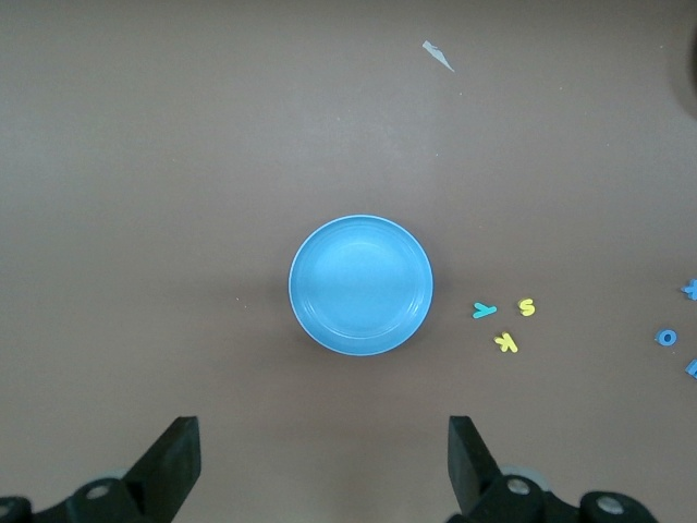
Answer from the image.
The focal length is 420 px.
Need depth of the blue plate from the camera.
[a] 127.3 centimetres
[b] 59.8 centimetres
[c] 28.1 centimetres
=> [b] 59.8 centimetres
Would the blue plate go between two walls 50 centimetres apart?
[a] No
[b] Yes
=> [b] Yes
